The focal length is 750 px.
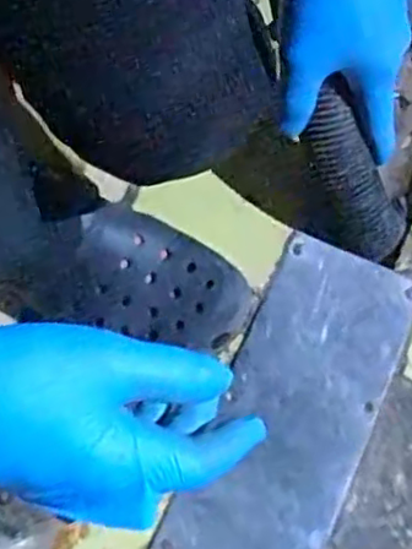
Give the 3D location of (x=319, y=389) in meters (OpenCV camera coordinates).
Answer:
(0.083, 0.083, 0.555)

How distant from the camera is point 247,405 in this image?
56.0 centimetres

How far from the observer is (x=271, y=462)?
54.2 centimetres

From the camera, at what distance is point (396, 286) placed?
560mm

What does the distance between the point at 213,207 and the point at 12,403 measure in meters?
0.29

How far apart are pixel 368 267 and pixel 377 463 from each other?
0.461 ft

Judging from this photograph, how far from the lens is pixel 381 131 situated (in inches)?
20.20

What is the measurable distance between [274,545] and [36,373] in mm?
263

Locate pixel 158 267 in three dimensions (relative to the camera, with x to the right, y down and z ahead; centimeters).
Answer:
(-3.3, -0.6, 54.1)

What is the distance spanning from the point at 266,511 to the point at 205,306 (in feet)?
0.48

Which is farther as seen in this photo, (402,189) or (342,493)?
(402,189)

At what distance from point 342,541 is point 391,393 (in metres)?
0.10

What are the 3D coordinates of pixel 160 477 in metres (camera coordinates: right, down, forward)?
(-0.020, 0.091, 0.358)

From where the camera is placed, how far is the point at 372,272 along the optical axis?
1.855ft

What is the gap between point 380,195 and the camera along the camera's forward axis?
0.55 m

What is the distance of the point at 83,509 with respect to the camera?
362 mm

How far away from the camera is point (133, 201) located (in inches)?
23.79

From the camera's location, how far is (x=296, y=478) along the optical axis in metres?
0.54

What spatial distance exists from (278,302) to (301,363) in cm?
4.9
